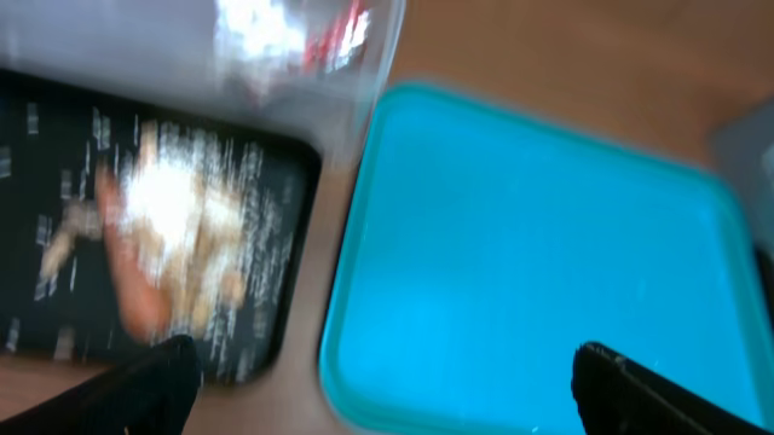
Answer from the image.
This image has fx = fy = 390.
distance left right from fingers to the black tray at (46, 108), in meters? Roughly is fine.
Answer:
Roughly 0.26 meters left.
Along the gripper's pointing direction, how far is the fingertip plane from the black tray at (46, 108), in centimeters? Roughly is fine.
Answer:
Roughly 24 centimeters ahead of the tips.
